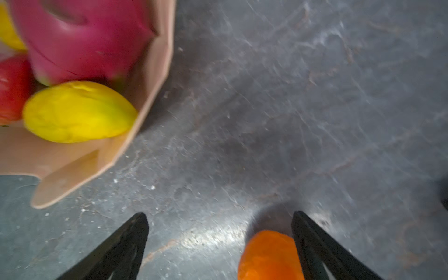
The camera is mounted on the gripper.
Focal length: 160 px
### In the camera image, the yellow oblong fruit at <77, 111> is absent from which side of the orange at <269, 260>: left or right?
Right.

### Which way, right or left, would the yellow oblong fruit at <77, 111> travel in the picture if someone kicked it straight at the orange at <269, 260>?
Right.

